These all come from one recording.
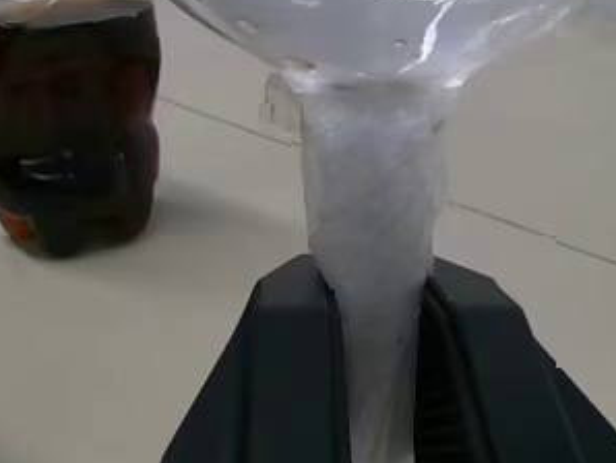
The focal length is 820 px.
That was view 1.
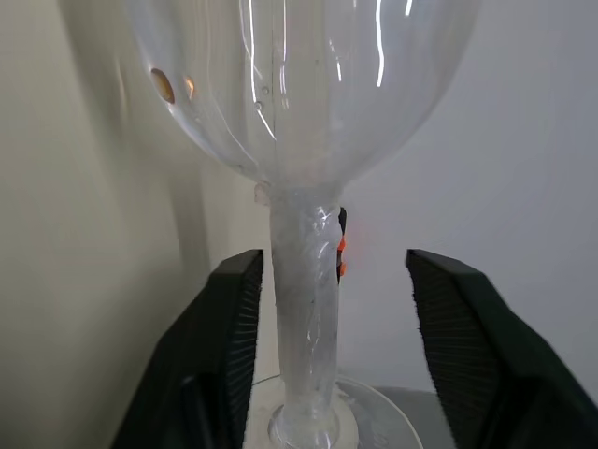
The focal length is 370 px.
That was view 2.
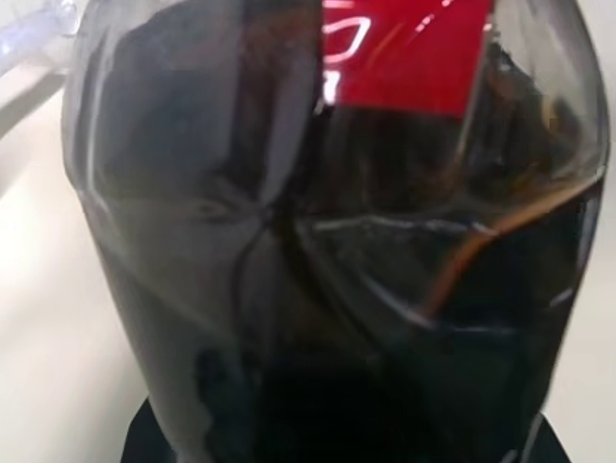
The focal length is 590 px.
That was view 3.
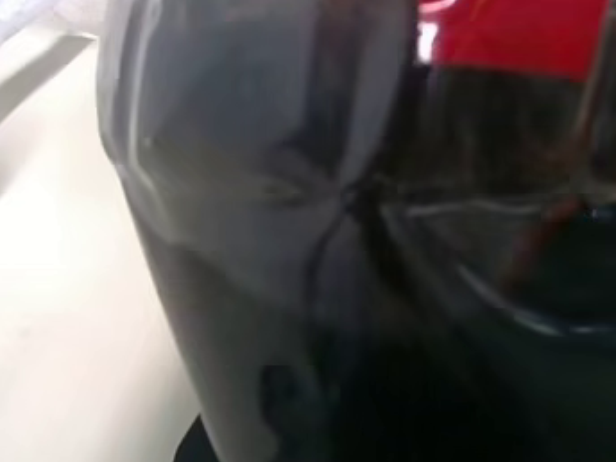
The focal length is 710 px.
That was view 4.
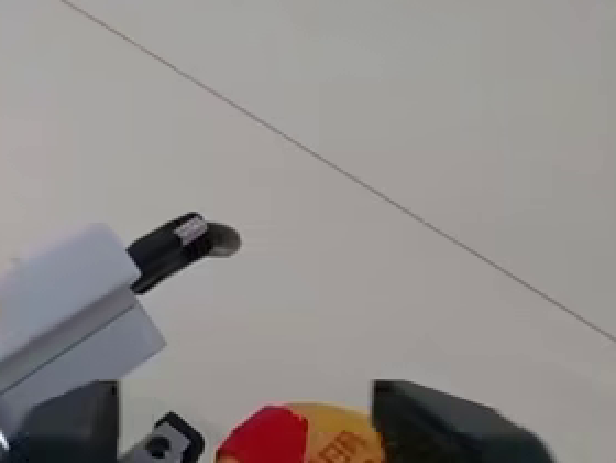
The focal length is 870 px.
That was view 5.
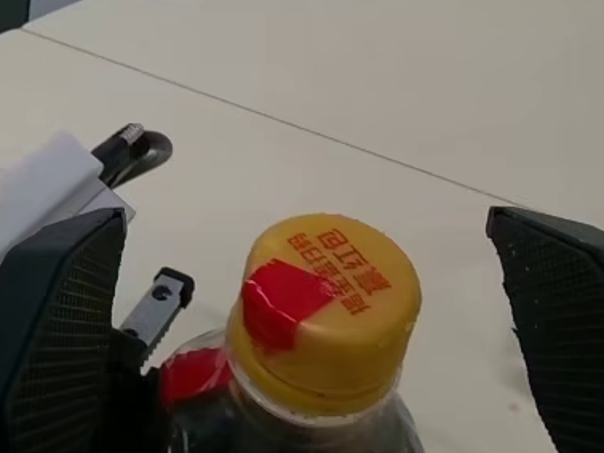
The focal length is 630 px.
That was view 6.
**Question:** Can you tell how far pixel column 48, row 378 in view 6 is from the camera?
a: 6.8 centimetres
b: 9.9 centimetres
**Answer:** a

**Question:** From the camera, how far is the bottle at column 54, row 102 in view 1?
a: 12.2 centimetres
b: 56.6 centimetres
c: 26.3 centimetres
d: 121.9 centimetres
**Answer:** c

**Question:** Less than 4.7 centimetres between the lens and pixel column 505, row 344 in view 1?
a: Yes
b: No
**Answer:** b

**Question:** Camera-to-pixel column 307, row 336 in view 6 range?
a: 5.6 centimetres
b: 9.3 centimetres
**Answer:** b

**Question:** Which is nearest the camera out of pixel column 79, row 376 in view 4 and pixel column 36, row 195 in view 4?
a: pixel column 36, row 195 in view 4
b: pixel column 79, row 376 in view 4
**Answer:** b

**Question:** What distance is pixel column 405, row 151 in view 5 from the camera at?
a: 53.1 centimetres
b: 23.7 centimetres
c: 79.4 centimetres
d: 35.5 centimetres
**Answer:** a

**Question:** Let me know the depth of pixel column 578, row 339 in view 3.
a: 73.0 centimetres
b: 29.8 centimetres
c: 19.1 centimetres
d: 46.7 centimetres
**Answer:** c

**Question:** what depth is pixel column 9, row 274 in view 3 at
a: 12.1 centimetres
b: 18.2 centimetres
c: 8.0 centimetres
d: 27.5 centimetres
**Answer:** b

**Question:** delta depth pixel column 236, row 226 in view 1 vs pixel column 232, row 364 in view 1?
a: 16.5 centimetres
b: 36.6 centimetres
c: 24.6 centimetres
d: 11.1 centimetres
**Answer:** c

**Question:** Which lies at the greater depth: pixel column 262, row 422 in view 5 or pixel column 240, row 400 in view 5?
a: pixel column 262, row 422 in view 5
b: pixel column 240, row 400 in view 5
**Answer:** b

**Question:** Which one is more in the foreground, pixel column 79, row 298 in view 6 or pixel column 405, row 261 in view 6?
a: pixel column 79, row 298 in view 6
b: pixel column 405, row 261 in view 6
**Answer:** a

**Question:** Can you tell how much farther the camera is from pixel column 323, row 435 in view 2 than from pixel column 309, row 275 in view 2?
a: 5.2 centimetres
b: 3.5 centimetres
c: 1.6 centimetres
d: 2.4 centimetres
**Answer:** b

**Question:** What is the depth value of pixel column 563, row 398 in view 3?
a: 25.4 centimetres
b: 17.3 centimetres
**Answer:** b

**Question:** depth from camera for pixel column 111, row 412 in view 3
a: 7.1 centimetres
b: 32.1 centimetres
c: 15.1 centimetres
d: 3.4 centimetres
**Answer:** c

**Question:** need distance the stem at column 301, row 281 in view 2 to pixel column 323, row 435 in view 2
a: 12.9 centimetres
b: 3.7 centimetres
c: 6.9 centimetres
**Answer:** c

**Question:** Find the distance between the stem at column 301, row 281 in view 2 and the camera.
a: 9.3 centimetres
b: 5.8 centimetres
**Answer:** a

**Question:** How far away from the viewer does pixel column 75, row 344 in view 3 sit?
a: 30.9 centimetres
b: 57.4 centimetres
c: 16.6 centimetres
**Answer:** c

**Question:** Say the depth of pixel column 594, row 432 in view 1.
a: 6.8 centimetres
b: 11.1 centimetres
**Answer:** a

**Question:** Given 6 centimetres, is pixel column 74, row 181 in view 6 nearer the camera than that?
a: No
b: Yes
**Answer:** a

